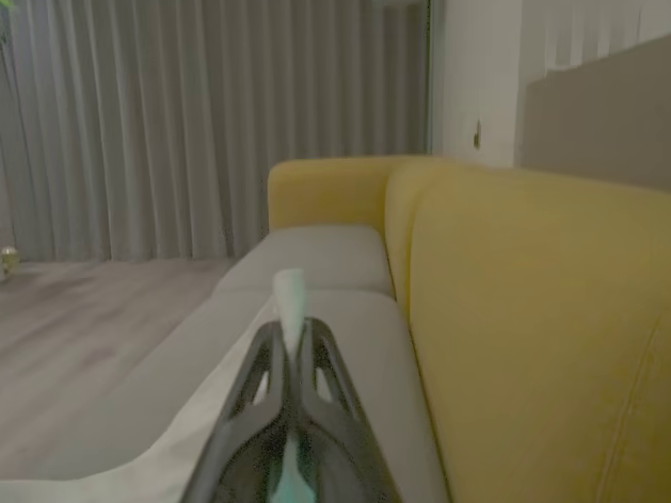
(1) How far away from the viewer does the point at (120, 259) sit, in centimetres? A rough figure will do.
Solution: It's roughly 382 cm from the lens.
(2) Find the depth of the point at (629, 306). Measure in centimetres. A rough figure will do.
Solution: Depth: 36 cm.
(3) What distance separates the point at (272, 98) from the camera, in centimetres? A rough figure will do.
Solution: I'd say 360 cm.
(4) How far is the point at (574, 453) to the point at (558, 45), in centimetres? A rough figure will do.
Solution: ~143 cm
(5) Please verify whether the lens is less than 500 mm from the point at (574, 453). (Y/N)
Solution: Y
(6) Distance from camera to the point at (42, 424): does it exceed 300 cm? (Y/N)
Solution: N
